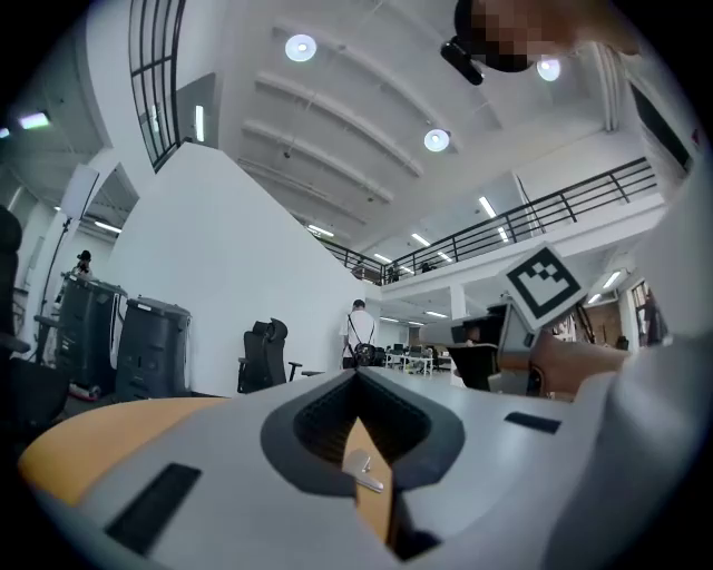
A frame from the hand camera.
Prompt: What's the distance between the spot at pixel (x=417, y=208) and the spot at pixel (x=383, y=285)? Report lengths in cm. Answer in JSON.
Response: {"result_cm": 289}

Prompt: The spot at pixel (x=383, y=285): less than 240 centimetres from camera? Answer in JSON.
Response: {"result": false}

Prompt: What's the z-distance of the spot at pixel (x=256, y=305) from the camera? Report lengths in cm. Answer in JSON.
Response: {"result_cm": 201}

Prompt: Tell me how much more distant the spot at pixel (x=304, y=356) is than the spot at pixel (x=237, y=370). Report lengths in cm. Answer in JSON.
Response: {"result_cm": 56}

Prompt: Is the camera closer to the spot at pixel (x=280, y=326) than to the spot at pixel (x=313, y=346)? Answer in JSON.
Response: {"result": true}

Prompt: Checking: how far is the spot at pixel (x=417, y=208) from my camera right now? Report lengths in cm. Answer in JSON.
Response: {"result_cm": 527}

